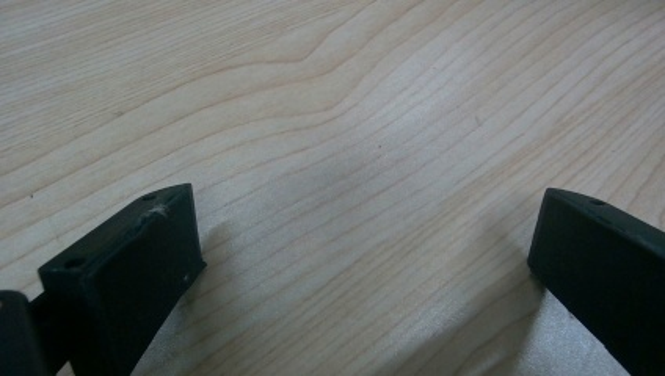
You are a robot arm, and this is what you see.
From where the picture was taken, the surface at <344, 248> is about 9.9 cm away.
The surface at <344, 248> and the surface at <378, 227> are 1.2 cm apart.
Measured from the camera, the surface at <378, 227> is 10.2 cm away.
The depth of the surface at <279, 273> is 9.7 cm.
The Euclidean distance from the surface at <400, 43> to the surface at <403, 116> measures 3.4 cm.
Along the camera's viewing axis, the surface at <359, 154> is 11.2 cm out.
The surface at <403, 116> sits 11.8 cm from the camera.
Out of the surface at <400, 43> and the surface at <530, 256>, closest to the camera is the surface at <530, 256>.
